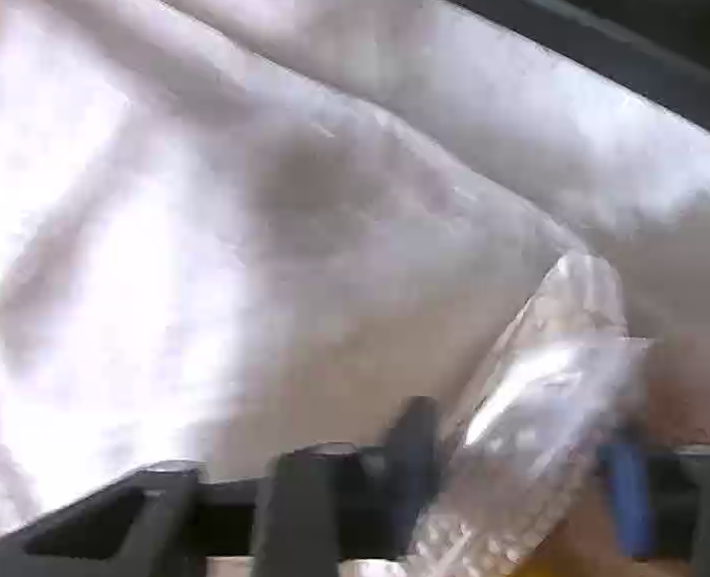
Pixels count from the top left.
lens-to-surface at <55, 380> distance (mm) = 241
the surface at <109, 146> depth value (mm) = 262
extra depth of the surface at <55, 387> over the surface at <430, 378> (mm) = 39
depth of the surface at <27, 435> (mm) = 245
the surface at <486, 199> distance to camera (mm) = 219
range to the surface at <5, 337> (mm) = 256
